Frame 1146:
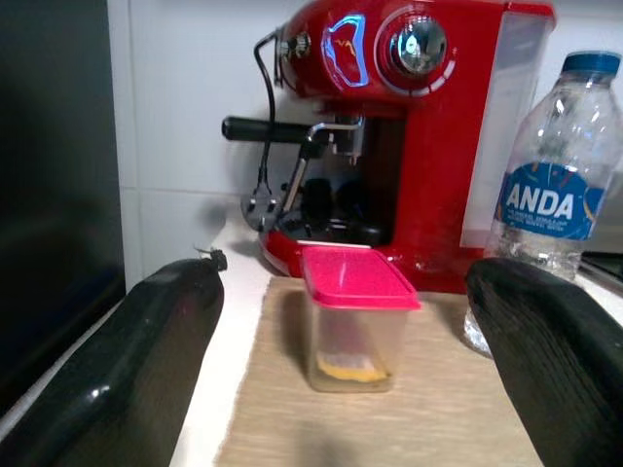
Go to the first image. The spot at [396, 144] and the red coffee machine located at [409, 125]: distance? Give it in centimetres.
2.3 cm.
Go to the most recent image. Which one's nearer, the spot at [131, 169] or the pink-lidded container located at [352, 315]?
The pink-lidded container located at [352, 315].
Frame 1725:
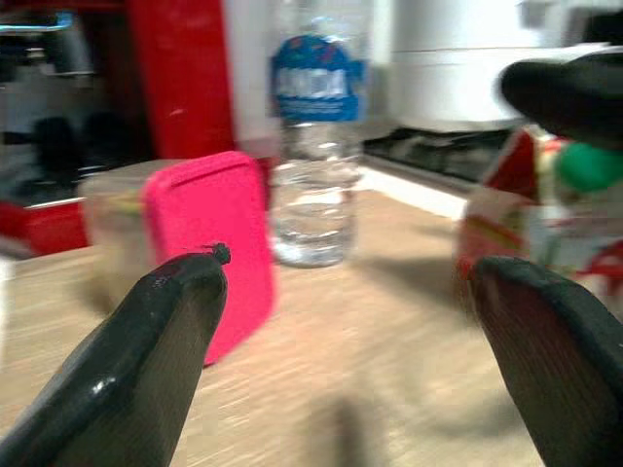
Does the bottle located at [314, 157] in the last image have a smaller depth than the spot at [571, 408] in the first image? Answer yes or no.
No.
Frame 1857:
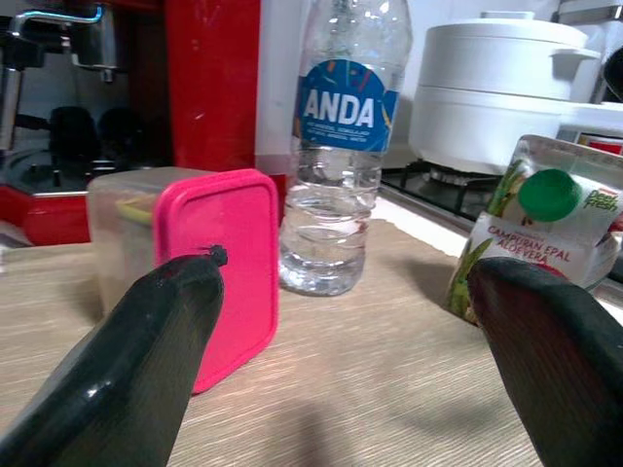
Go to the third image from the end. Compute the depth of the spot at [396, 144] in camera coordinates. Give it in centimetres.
36.5 cm.
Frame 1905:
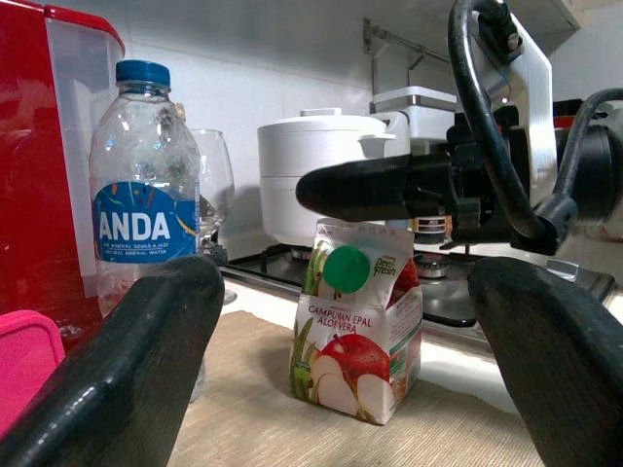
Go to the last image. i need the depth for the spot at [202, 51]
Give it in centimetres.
60.0 cm.
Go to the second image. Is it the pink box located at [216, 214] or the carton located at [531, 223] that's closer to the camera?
The pink box.
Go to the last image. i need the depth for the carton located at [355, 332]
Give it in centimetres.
22.2 cm.
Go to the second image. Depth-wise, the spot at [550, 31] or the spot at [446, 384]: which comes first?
The spot at [446, 384].
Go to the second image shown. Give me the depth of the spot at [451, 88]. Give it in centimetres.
44.6 cm.
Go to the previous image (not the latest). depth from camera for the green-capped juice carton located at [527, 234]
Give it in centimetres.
21.3 cm.
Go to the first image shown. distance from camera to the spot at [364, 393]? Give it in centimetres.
24.1 cm.
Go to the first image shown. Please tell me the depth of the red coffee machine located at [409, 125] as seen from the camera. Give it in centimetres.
34.6 cm.
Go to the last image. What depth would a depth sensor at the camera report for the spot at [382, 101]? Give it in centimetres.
87.5 cm.
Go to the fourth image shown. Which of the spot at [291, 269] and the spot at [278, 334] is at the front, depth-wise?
The spot at [278, 334].
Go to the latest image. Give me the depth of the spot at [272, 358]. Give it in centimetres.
30.6 cm.
